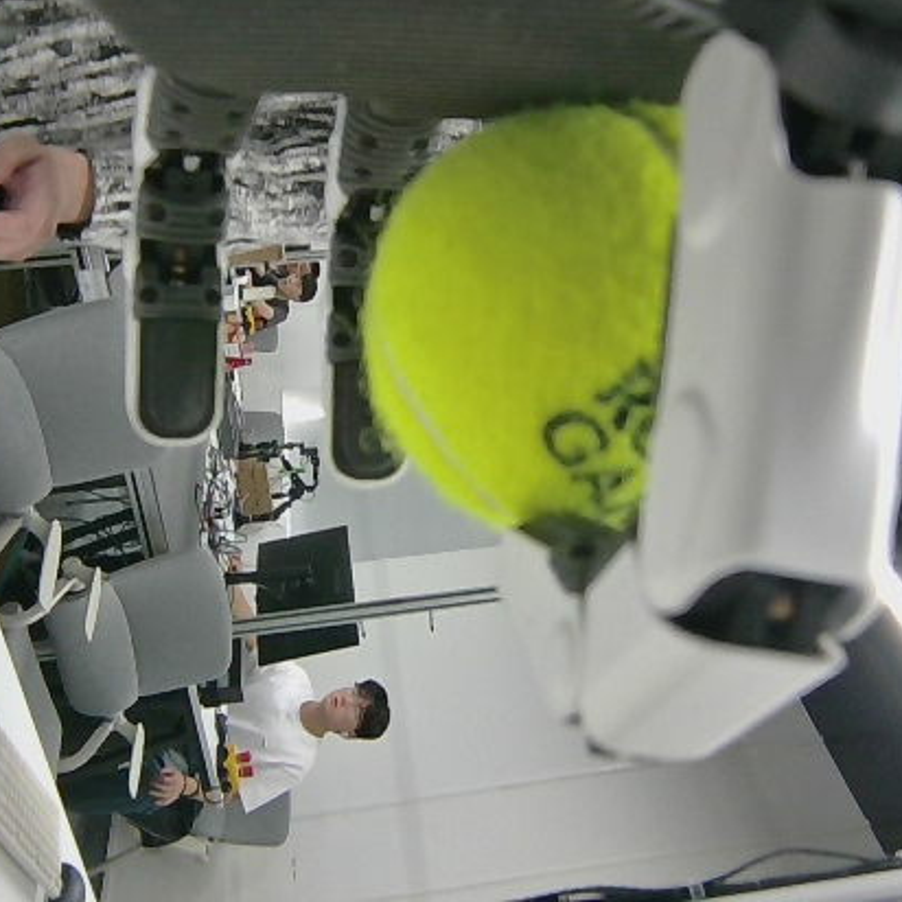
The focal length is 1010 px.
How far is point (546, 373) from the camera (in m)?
0.096
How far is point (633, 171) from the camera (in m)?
0.097
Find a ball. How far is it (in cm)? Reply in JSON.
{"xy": [515, 309], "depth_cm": 9.7}
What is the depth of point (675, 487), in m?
0.072
